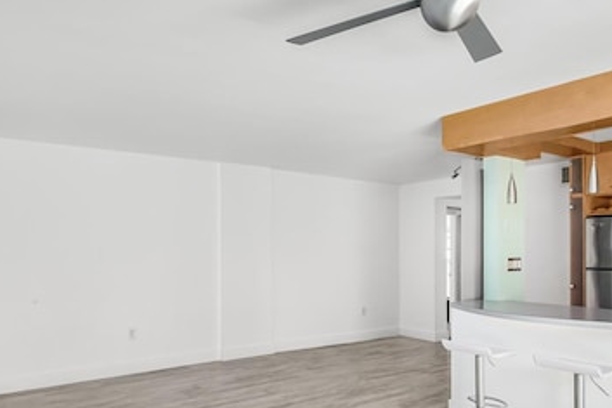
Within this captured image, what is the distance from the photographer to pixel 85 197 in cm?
552

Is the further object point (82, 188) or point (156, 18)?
point (82, 188)

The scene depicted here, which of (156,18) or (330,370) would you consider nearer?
(156,18)

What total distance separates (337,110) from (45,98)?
85.4 inches

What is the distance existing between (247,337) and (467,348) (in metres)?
3.57

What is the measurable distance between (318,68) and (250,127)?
5.21ft

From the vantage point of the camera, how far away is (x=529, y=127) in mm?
3654

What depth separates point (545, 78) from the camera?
3360mm

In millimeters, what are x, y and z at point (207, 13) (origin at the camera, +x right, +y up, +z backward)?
(-466, 887, -2495)

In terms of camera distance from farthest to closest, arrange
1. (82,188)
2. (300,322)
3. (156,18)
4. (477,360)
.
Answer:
(300,322)
(82,188)
(477,360)
(156,18)

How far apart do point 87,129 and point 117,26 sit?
7.75 feet

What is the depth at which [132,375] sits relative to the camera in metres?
5.52

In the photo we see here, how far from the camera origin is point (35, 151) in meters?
5.26

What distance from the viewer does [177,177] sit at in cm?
616

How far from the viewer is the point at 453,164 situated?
647 cm

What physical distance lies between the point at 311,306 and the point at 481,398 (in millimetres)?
3908

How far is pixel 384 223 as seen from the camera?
8.14 metres

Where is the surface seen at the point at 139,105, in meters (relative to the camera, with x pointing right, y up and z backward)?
(-1.28, 0.74, -3.98)

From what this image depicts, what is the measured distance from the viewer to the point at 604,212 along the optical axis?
5.48 metres

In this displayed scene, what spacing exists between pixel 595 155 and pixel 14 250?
20.0 ft

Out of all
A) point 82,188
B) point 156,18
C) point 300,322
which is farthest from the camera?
point 300,322

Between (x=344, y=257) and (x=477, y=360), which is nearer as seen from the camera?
(x=477, y=360)

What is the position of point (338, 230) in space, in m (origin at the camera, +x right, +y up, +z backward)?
(0.50, -0.42, -7.65)
